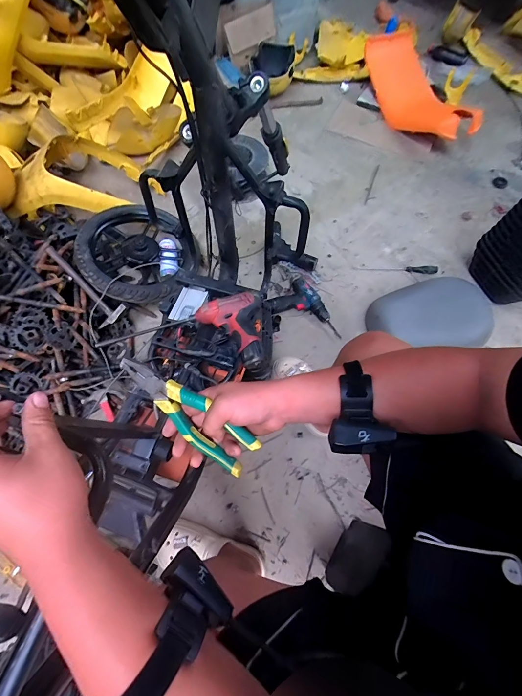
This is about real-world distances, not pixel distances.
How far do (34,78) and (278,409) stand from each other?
1684 mm

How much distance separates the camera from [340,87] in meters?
1.32

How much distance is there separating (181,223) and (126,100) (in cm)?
86.7

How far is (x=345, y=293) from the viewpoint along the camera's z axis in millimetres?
1090

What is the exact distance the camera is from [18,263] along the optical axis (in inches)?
35.15

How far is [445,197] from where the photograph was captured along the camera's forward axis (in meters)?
1.22

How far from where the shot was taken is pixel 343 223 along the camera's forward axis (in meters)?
1.18

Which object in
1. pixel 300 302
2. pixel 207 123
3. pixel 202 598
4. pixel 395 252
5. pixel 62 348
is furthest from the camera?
pixel 395 252

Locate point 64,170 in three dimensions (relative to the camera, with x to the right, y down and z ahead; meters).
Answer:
(-0.783, -0.706, 1.226)

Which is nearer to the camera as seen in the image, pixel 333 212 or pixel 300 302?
pixel 300 302

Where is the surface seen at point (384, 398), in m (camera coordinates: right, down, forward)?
(0.143, 0.058, 0.354)

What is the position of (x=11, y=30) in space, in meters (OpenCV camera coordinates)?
(-0.848, -1.082, 1.051)

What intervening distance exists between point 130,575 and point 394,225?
4.264 feet

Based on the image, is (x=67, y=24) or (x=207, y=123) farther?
(x=67, y=24)

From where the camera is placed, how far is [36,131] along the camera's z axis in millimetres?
1228

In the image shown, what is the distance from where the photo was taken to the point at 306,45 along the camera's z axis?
4.393 ft

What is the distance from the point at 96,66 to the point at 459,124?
1433 millimetres

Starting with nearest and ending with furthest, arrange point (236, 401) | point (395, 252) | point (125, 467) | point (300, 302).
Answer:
point (236, 401) → point (125, 467) → point (300, 302) → point (395, 252)

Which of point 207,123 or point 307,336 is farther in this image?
point 307,336

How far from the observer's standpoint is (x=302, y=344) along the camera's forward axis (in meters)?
1.01

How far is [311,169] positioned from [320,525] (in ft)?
4.16

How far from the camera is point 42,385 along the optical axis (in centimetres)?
83.6

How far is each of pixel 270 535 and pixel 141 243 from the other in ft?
3.05
